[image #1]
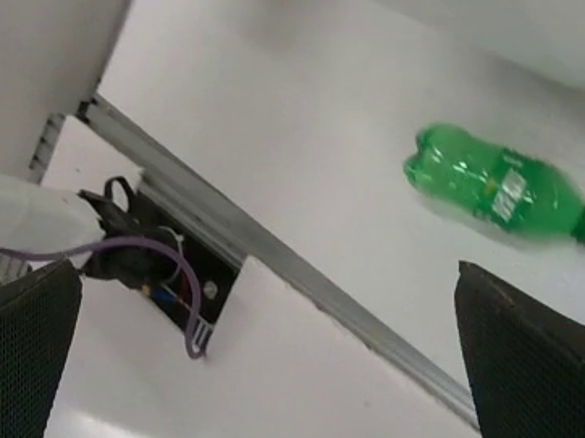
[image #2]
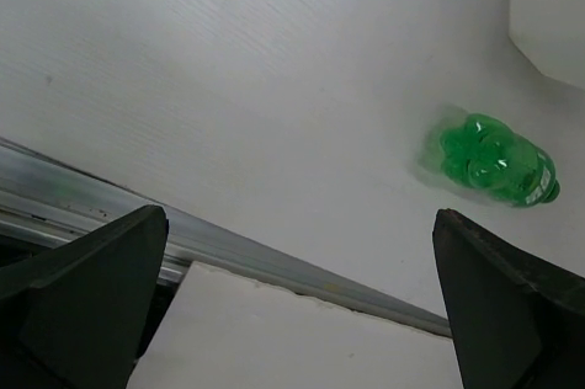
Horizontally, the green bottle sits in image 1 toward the right.
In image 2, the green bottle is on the right.
